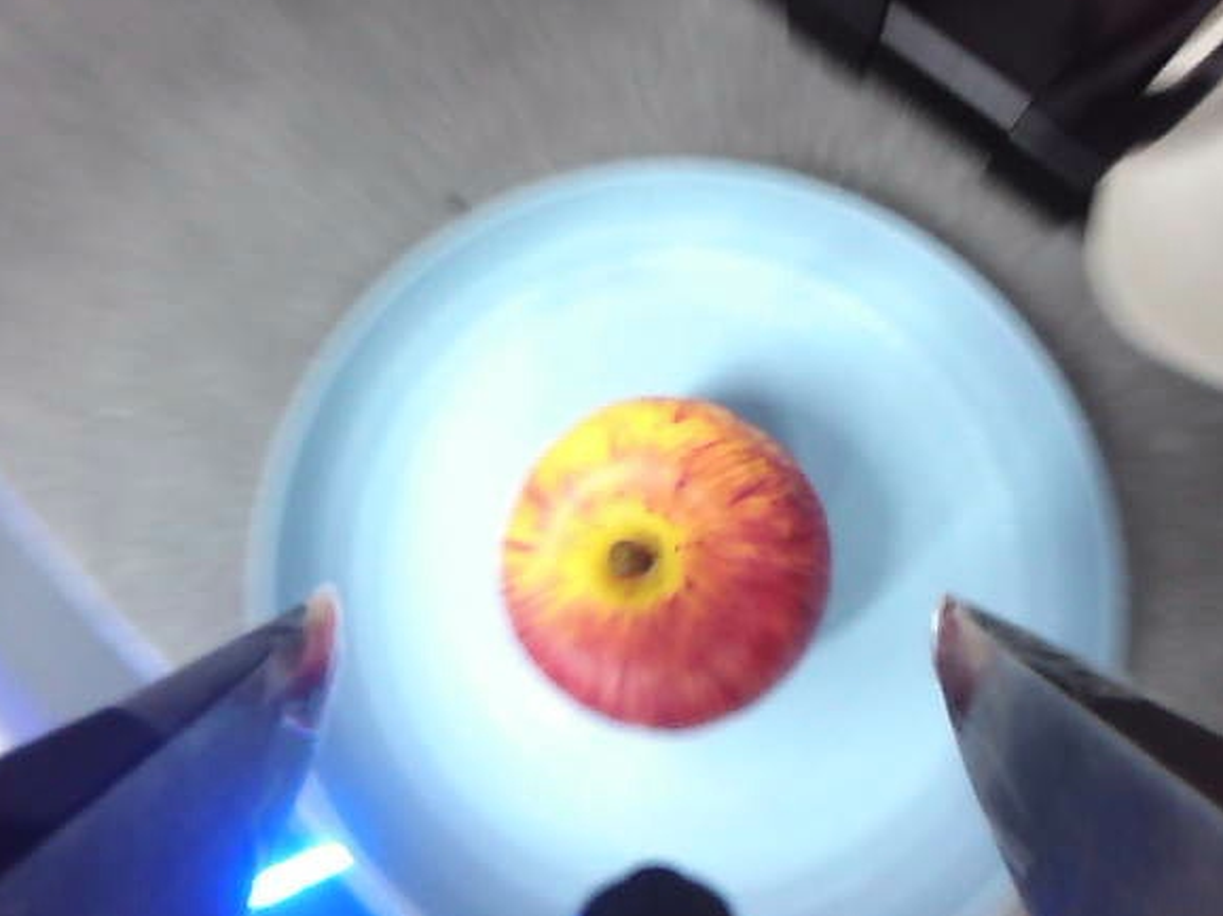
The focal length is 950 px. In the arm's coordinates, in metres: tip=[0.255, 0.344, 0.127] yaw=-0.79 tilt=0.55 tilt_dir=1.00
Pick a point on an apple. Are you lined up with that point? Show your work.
Apple: at (669, 546)
Where the gripper would land: (666, 616)
Gap right in the picture ≈ 0.001 m
Gap up in the picture ≈ 0.012 m
Picture right, in the arm's axes = (cos(yaw), sin(yaw)) = (cos(-0.79), sin(-0.79)) = (0.704, -0.710)
Picture up, in the arm's axes = (-sin(yaw), cos(yaw)) = (0.710, 0.704)
Move = gap right * picture right + gap up * picture up = 0.001 * (0.704, -0.710) + 0.012 * (0.710, 0.704) = (0.009, 0.008) m
Target = tip + move = (0.255, 0.344) + (0.009, 0.008) = (0.264, 0.352) m
Length of the move = sqrt(0.009^2 + 0.008^2) = 0.012 m
Lined up (within 0.02 m)? 0.012 < 0.02, so yes
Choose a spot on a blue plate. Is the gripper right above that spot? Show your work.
Blue plate: at (758, 290)
Where the gripper would land: (666, 616)
Gap right in the picture ≈ 0.017 m
Gap up in the picture ≈ 0.079 m
Picture right, in the arm's axes = (cos(yaw), sin(yaw)) = (cos(-0.79), sin(-0.79)) = (0.704, -0.710)
Picture up, in the arm's axes = (-sin(yaw), cos(yaw)) = (0.710, 0.704)
Move = gap right * picture right + gap up * picture up = 0.017 * (0.704, -0.710) + 0.079 * (0.710, 0.704) = (0.068, 0.044) m
Target = tip + move = (0.255, 0.344) + (0.068, 0.044) = (0.323, 0.388) m
Length of the move = sqrt(0.068^2 + 0.044^2) = 0.081 m
Lined up (within 0.02 m)? 0.081 >= 0.02, so no
